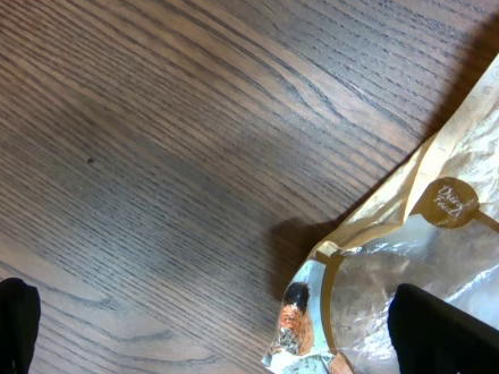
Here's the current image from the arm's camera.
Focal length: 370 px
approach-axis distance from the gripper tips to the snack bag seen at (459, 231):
6 cm.
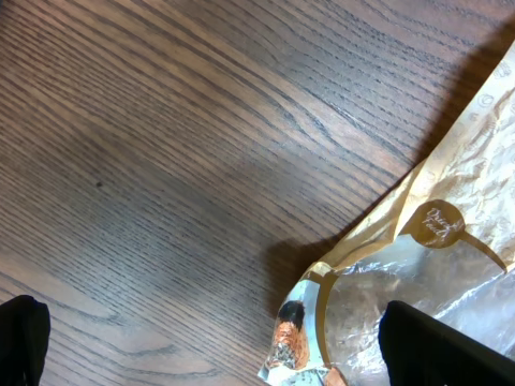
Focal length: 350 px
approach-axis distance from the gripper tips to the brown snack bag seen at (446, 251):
6 cm.
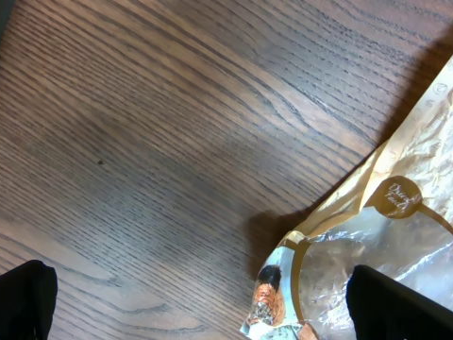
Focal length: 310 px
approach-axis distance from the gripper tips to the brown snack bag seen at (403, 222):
6 cm.
